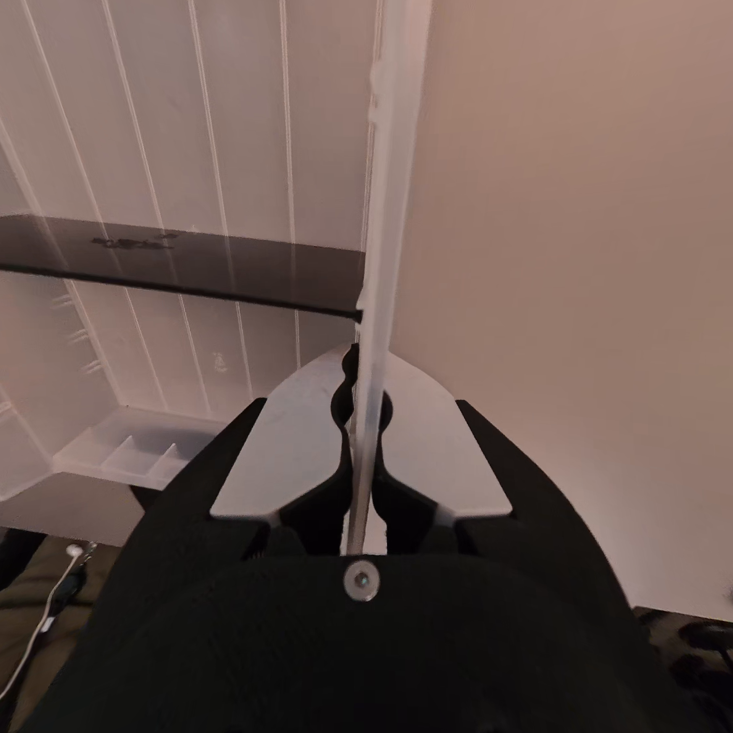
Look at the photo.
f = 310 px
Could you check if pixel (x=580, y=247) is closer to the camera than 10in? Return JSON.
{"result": true}
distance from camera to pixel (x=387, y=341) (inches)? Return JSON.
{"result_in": 3.0}
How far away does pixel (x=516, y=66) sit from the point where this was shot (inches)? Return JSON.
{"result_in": 4.3}
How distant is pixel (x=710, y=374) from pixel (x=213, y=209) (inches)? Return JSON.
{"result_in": 10.2}
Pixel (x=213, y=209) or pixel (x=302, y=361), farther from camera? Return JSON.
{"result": "pixel (x=302, y=361)"}
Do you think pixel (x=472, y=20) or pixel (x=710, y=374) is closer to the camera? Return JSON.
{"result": "pixel (x=472, y=20)"}
